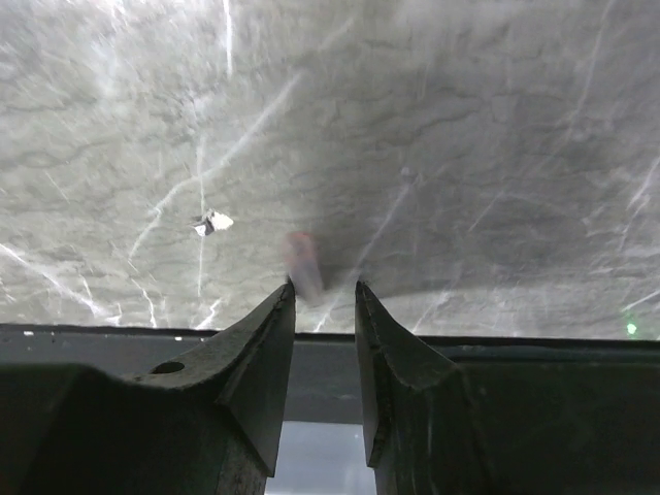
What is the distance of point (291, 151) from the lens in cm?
10.1

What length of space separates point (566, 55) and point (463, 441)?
0.255 ft

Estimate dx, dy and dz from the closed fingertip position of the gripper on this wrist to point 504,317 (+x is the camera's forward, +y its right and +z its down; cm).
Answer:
(0.7, 7.0, 0.9)

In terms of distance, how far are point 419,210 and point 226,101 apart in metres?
0.06

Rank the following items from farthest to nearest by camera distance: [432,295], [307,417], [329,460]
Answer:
[329,460] → [307,417] → [432,295]

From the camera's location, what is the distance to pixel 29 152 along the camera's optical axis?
0.11 metres

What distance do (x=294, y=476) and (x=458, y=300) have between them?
1.341 ft

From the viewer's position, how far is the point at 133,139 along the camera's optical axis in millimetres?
102

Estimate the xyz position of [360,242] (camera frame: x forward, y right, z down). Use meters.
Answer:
(0.127, 0.007, -0.001)

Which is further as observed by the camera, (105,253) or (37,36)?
(105,253)

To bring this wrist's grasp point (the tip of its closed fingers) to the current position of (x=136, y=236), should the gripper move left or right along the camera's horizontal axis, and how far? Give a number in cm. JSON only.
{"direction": "left", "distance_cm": 6.1}

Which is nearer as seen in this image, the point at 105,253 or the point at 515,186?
the point at 515,186

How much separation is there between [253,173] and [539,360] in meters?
0.15

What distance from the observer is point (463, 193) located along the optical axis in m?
0.11

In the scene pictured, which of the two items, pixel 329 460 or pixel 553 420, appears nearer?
pixel 553 420

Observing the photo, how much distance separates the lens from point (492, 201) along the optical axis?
11.0 cm

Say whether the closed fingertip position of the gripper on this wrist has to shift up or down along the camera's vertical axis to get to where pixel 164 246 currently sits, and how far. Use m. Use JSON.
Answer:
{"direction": "up", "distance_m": 0.018}

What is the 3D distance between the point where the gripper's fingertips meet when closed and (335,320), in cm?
2.3

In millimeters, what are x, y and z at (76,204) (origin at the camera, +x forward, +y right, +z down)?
(123, -80, -13)

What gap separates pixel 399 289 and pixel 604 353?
3.98 inches

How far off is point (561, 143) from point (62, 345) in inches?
9.42

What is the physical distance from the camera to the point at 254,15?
77 millimetres

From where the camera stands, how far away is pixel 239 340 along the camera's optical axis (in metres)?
0.09

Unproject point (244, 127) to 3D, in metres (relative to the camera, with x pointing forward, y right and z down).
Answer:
(0.097, -0.022, -0.028)

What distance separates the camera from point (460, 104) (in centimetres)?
8.8

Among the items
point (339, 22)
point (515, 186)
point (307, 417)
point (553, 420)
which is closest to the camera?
point (553, 420)

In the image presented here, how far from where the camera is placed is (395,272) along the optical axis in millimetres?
139
